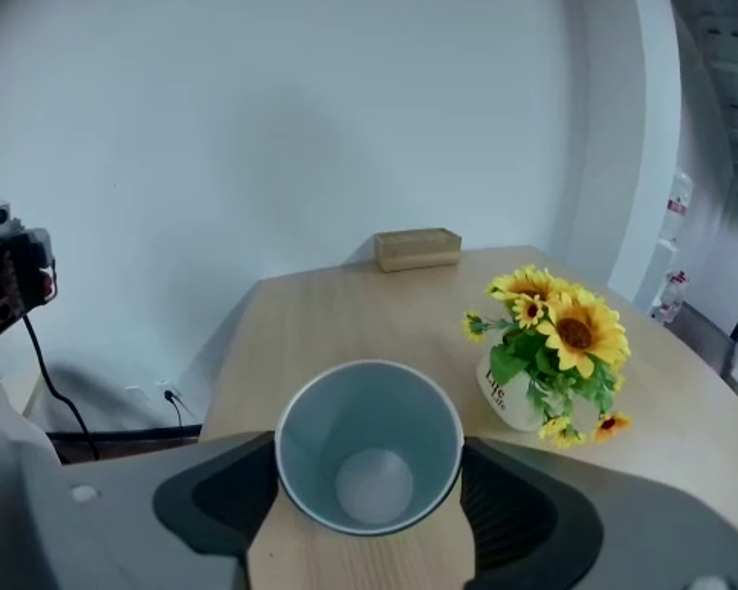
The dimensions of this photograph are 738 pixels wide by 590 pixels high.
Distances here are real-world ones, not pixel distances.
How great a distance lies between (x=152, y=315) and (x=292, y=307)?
23.13 inches

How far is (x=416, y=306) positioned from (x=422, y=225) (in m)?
0.339

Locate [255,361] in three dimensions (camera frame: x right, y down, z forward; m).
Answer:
(-0.195, 0.111, 0.360)

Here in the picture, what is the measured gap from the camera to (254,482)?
0.057 meters

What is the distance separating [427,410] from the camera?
0.090 metres

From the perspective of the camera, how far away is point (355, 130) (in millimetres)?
548

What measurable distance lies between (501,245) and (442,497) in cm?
91.3

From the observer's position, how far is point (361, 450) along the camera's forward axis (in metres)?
0.100

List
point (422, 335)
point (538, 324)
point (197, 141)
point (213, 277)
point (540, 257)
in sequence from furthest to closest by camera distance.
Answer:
1. point (540, 257)
2. point (213, 277)
3. point (197, 141)
4. point (422, 335)
5. point (538, 324)

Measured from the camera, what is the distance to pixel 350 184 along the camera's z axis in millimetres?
611

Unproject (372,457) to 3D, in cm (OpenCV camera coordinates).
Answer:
(0.2, 8.2, 9.9)

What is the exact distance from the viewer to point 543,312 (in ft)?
0.579

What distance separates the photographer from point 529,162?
66.7 cm

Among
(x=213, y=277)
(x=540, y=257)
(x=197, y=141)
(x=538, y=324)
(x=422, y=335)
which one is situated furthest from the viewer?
(x=540, y=257)

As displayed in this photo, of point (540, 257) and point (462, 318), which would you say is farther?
point (540, 257)

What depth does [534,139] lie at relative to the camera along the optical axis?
62.9cm

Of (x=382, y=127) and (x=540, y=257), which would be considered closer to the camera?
(x=382, y=127)

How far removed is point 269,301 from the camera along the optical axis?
1.770 ft

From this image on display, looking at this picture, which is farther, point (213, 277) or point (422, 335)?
point (213, 277)

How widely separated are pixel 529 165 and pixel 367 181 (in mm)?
577

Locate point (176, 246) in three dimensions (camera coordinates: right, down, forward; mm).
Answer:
(-560, -157, 561)

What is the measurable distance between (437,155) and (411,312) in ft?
1.578

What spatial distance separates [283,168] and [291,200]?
86 mm
